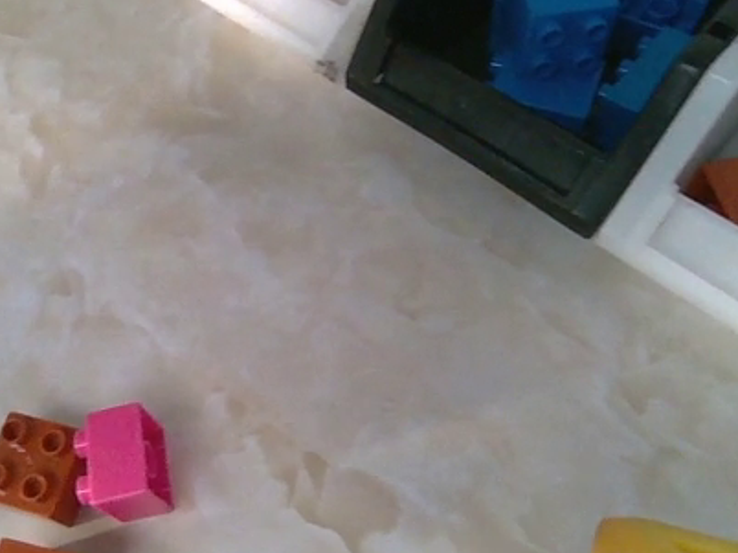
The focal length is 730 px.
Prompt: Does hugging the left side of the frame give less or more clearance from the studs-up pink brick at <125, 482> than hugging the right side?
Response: less

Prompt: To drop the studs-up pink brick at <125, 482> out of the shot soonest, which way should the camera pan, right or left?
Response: right

